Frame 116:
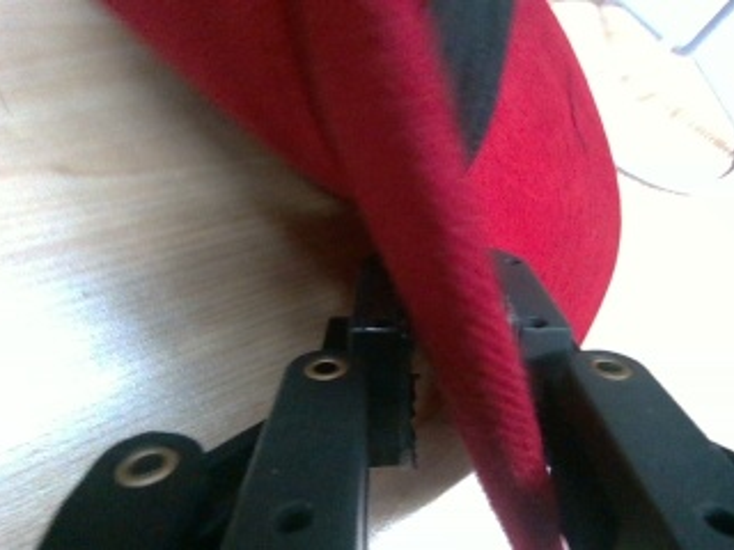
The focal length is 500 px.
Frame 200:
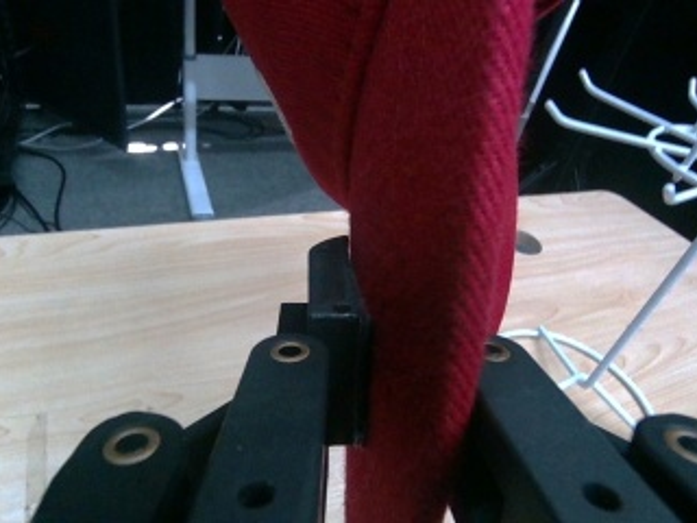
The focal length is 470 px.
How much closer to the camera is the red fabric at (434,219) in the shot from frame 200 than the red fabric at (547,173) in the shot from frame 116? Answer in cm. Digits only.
9.1
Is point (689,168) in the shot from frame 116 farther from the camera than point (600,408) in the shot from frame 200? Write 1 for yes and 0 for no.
0
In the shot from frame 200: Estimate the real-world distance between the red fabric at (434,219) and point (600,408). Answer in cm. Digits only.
37.2
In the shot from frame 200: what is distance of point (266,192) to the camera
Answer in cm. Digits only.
159.1
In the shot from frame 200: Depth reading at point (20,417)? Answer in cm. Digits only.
26.3
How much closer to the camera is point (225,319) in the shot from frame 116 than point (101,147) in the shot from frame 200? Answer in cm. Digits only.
147.3
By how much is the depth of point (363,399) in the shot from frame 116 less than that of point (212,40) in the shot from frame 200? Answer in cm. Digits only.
147.3
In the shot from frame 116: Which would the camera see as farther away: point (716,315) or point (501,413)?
point (716,315)
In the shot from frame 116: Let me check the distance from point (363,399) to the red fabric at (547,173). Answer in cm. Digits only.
11.8
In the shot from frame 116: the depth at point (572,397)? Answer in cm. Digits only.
7.1
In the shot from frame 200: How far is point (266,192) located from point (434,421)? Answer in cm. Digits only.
156.7
